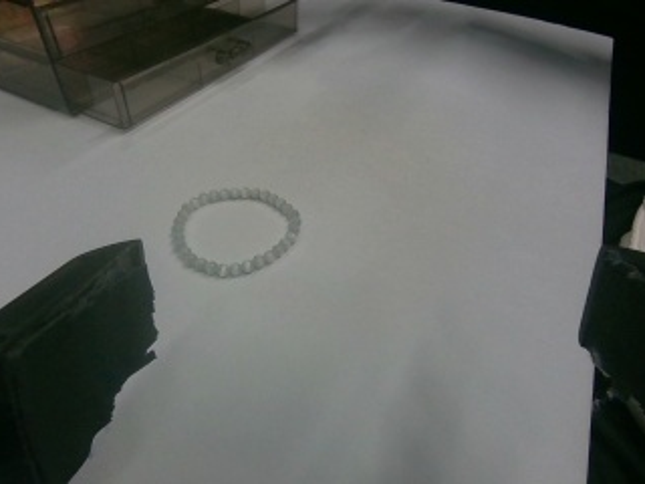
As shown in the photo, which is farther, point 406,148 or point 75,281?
point 406,148

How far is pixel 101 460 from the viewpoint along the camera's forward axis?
0.143 metres

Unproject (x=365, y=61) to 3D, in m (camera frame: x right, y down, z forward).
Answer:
(0.039, -0.163, 0.395)

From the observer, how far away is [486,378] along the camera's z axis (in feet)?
0.570

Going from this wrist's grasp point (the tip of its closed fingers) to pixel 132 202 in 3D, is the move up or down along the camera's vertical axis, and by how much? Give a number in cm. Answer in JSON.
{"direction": "up", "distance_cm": 2.9}

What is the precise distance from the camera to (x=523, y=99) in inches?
14.17

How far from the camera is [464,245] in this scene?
9.01 inches

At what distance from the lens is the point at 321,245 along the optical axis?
0.728 ft

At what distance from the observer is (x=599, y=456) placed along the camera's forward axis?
0.171 meters

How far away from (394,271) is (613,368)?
0.134 metres

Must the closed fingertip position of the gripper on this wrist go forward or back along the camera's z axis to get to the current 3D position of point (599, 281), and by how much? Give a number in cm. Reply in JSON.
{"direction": "back", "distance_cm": 3.2}

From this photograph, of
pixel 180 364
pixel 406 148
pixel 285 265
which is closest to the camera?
pixel 180 364

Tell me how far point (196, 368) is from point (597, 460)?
16.0 cm

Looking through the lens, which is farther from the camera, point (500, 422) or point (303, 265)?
point (303, 265)

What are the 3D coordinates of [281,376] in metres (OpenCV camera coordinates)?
(-0.016, 0.052, 0.168)

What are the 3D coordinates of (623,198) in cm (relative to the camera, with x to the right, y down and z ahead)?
(23.8, -3.4, 34.3)

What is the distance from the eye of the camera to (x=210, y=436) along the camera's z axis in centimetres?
15.0

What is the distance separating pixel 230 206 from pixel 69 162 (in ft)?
0.347

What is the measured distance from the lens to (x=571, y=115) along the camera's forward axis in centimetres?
34.6

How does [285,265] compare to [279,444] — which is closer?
[279,444]

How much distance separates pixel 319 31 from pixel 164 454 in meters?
0.415

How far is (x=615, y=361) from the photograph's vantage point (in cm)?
7.9

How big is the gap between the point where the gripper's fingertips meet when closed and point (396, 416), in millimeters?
75

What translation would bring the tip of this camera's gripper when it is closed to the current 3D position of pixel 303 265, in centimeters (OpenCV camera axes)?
(-1.9, 0.4, 9.8)

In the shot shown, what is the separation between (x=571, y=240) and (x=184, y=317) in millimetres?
204

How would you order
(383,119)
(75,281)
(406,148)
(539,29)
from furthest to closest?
(539,29)
(383,119)
(406,148)
(75,281)

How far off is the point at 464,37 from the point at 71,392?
0.496 meters
